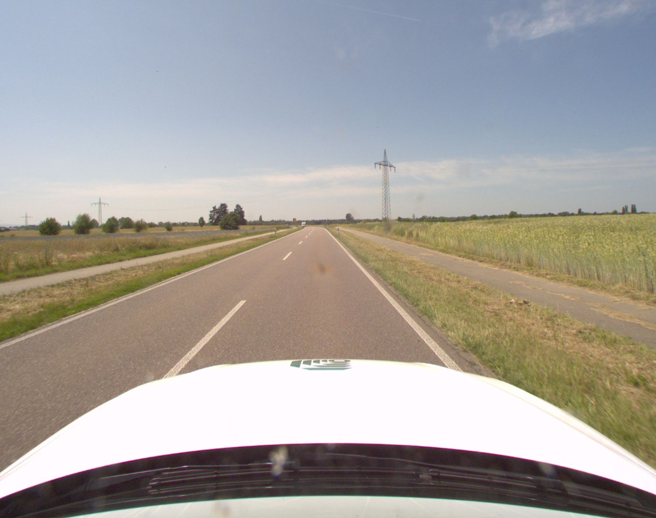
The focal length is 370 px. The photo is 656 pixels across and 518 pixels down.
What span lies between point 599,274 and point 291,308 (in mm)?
9999

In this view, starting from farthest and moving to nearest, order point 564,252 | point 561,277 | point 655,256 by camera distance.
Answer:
point 564,252 > point 561,277 > point 655,256

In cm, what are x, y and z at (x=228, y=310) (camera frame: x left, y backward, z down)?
(177, -653, 89)

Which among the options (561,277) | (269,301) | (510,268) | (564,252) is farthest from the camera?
(510,268)

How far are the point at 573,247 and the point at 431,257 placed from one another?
23.9 feet

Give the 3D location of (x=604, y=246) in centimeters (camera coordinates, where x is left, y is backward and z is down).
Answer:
(-855, -1172, -43)

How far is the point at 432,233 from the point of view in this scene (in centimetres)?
2697

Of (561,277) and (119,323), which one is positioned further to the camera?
(561,277)

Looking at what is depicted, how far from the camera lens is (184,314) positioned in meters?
6.35

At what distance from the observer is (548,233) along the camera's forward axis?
14884mm

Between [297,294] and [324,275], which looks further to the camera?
[324,275]

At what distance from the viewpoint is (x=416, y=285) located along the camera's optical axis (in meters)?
8.34

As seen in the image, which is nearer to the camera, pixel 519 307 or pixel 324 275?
pixel 519 307

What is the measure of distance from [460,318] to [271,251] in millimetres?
16301

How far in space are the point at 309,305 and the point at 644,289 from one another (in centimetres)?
828

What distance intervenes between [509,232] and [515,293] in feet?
28.0

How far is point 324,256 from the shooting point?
1683cm

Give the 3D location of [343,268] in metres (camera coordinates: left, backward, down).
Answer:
(-0.49, -12.33, 0.29)

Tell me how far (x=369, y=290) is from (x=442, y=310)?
2.68m

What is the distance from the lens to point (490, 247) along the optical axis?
18096 mm

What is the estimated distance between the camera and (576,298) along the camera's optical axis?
8.79 meters

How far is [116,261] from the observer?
1924 cm

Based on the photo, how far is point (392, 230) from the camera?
44.2 m
